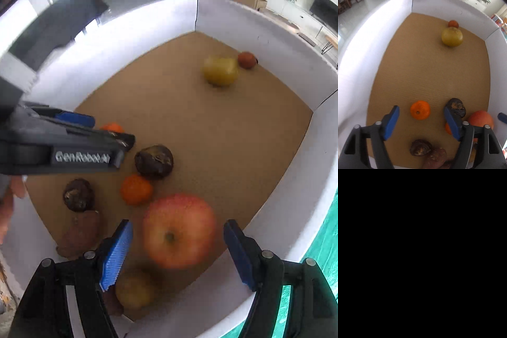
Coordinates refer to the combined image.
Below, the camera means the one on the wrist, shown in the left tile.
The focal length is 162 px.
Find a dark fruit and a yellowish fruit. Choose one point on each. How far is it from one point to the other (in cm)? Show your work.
Dark fruit: pixel (154, 162), depth ≈ 15.5 cm
Yellowish fruit: pixel (133, 292), depth ≈ 13.1 cm
Gap across the image ≈ 13.5 cm
Depth gap = 15.5 − 13.1 = 2.4 cm
Distance = √(gap across the image² + depth gap²) = √(13.5² + 2.4²) = 13.7 cm
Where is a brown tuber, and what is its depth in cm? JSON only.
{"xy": [80, 233], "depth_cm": 14.3}
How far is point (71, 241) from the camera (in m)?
0.143
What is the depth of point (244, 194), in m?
0.171
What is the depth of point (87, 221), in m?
0.148
